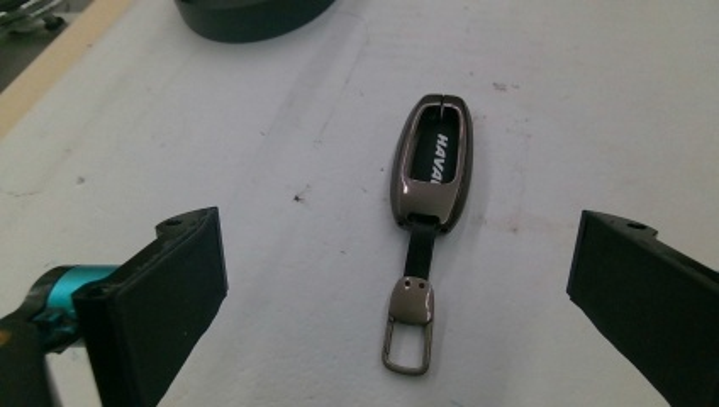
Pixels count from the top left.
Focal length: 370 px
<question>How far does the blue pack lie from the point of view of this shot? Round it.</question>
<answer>Can't see any blue pack.</answer>
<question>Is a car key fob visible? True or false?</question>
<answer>True.</answer>
